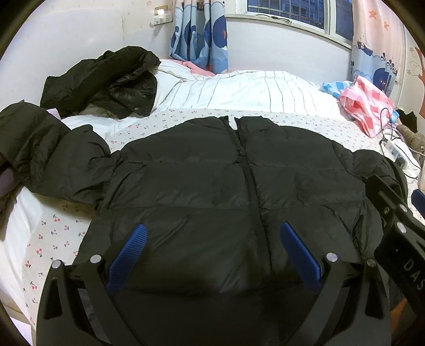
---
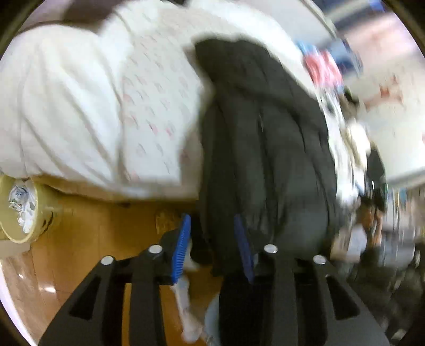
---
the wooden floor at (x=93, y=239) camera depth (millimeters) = 506
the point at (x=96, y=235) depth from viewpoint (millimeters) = 519
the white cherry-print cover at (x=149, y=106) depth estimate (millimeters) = 217
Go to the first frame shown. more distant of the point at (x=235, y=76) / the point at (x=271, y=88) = point at (x=235, y=76)
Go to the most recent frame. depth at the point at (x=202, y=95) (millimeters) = 287
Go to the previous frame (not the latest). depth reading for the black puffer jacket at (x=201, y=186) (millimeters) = 219
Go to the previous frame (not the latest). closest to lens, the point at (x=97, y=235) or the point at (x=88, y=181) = point at (x=97, y=235)
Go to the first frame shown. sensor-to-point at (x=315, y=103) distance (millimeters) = 557
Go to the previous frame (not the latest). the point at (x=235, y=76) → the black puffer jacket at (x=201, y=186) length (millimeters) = 765
